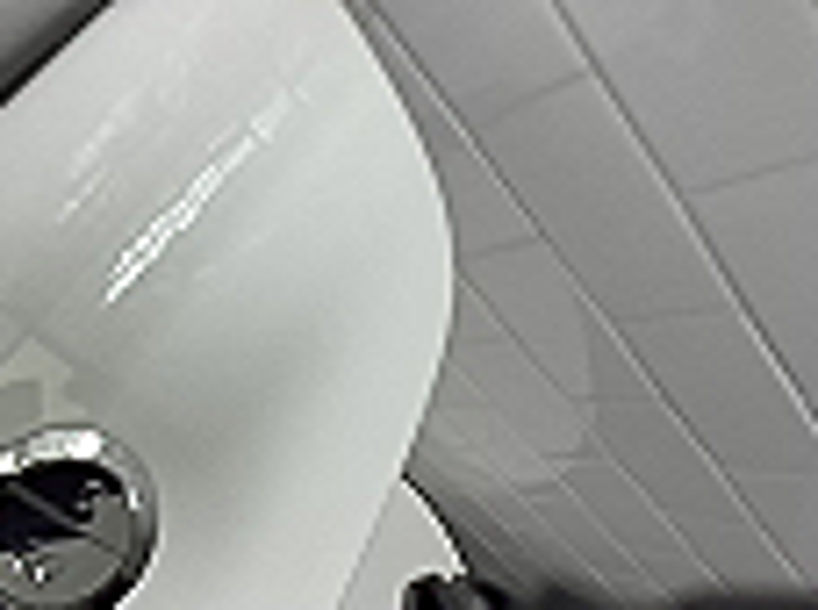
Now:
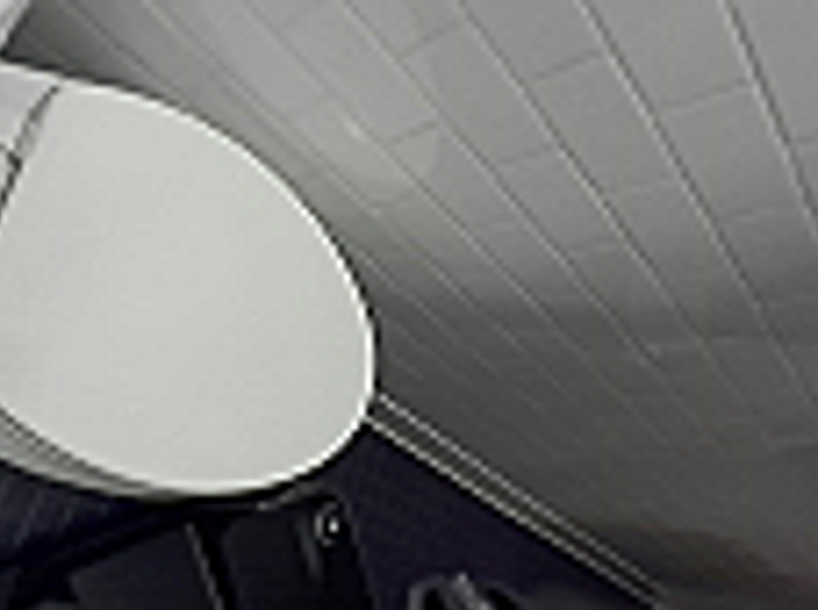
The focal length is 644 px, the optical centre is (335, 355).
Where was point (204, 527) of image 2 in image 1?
out of view
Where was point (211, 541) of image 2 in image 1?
out of view
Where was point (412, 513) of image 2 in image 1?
out of view
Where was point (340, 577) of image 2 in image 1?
out of view
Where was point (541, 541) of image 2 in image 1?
out of view
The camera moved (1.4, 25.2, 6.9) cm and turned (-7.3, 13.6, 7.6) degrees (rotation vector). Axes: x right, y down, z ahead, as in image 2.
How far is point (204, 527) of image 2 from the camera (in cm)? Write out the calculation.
In image 1: out of view, so can't triangulate
Estimated depth ≈ 87.6 cm
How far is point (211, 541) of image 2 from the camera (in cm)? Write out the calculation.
In image 1: out of view, so can't triangulate
Estimated depth ≈ 85.2 cm
